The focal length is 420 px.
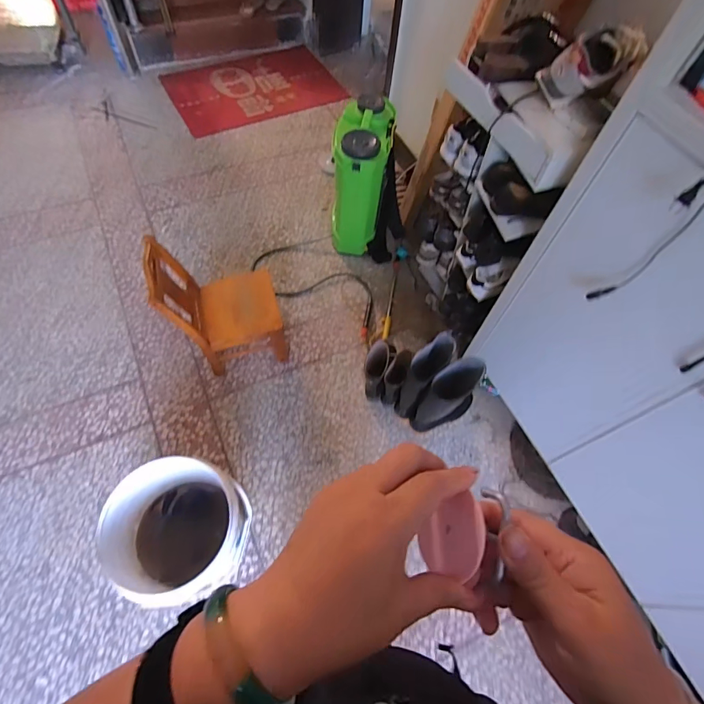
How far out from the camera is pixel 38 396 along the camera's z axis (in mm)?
1357

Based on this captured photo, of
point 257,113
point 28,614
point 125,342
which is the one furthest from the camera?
point 257,113

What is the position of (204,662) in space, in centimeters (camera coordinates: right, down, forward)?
(-6.4, 13.5, 18.1)

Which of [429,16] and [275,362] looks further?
[429,16]

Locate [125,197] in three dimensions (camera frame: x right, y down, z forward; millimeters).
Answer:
(-966, -659, 1772)

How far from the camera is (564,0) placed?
0.96 metres

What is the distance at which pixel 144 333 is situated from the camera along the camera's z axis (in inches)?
57.94

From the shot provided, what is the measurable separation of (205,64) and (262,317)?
6.129 feet

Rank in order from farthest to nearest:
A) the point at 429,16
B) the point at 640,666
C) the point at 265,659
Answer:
the point at 429,16 > the point at 640,666 > the point at 265,659

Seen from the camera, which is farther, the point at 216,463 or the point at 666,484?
the point at 216,463

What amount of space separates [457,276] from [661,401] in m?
0.72

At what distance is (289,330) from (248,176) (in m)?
0.84

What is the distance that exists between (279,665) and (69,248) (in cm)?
188.1

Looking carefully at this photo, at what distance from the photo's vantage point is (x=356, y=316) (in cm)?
156.6

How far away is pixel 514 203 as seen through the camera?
3.360ft

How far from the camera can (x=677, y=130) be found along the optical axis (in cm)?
63.5

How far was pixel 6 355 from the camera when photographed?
1414 mm

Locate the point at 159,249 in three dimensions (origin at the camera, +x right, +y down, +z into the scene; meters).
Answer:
(-0.530, -0.282, 1.143)

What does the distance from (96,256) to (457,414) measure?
1.49 meters

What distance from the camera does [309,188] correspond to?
1.89 meters

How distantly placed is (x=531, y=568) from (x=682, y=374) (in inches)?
28.51

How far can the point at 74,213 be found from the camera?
1.71 metres

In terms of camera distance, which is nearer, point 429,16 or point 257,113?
point 429,16
